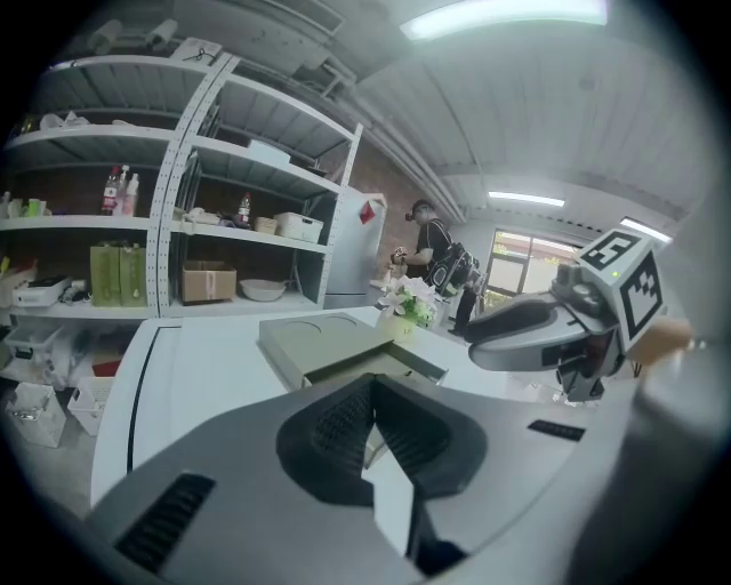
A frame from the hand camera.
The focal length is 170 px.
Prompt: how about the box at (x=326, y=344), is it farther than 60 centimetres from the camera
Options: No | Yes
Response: No

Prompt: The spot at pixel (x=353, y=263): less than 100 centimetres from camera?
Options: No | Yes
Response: No

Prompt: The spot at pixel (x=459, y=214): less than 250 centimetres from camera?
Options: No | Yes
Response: No

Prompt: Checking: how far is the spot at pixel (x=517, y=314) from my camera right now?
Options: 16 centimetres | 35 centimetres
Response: 16 centimetres

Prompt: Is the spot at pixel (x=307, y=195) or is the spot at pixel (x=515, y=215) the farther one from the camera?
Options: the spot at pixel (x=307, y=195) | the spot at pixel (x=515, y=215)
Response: the spot at pixel (x=515, y=215)

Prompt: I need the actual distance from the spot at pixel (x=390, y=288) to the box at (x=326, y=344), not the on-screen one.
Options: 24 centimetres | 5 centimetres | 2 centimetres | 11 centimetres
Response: 24 centimetres

